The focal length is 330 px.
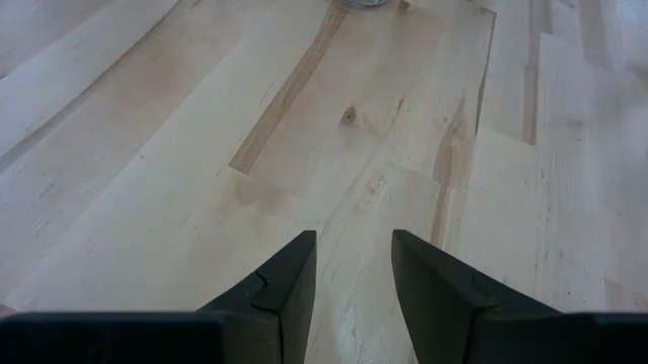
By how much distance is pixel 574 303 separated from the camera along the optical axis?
0.567ft

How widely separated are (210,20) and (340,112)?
0.12m

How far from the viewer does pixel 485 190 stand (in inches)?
7.86

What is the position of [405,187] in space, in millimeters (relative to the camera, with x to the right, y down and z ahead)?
(45, 1, 190)

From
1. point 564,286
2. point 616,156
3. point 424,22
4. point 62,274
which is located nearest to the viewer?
point 62,274

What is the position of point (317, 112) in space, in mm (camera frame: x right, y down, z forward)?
(-6, -46, 206)

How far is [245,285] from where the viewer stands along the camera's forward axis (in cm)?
6.7

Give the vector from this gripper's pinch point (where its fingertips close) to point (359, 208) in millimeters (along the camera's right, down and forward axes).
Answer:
(8, -7, 68)

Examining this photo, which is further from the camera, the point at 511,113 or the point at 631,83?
the point at 631,83

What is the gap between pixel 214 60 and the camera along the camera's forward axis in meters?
0.21

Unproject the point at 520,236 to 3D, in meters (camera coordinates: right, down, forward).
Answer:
(0.112, 0.029, 0.188)

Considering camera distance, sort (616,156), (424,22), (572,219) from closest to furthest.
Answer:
(572,219) → (616,156) → (424,22)

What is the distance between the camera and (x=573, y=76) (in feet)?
0.92

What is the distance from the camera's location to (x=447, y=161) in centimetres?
20.6

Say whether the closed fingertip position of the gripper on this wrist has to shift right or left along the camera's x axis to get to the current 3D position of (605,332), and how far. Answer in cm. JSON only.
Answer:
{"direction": "right", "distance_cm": 2.0}

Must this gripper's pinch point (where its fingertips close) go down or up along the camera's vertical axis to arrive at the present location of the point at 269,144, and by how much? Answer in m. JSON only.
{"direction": "up", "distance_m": 0.043}

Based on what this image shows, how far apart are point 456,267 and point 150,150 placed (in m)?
0.16

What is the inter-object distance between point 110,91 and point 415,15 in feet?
0.79

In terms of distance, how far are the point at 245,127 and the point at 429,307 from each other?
0.15 metres

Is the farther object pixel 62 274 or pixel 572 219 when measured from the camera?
pixel 572 219

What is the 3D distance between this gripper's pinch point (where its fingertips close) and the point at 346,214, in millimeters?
65

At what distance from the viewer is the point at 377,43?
0.823 feet

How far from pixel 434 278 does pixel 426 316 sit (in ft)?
0.04

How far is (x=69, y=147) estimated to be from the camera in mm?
165

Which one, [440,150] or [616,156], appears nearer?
[440,150]

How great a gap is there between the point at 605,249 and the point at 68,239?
0.940 feet

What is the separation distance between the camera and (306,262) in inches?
3.17
